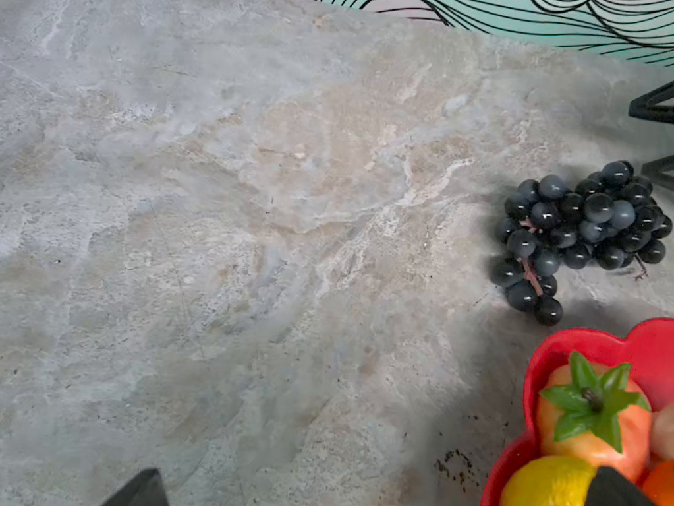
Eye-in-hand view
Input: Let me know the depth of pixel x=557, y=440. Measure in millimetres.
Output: Roughly 193 millimetres from the viewpoint.
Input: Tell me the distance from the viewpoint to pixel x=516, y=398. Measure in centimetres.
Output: Its depth is about 26.6 centimetres.
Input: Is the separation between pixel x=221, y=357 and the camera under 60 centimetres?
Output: Yes
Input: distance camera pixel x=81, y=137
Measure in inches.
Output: 12.4 inches, roughly.
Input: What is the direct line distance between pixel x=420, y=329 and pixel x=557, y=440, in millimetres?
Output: That's roughly 104 millimetres.
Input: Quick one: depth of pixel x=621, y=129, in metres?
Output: The camera is 0.439 metres from pixel x=621, y=129.
